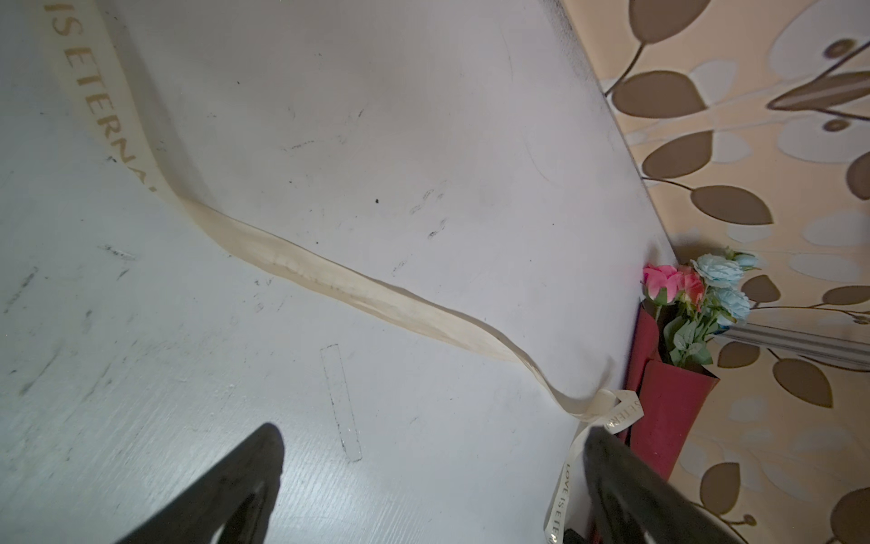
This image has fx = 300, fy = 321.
the cream printed ribbon located at (83, 38) L/R of the fingertips = left
tool tip to the cream printed ribbon located at (83, 38) along axis (centimetres) = 11
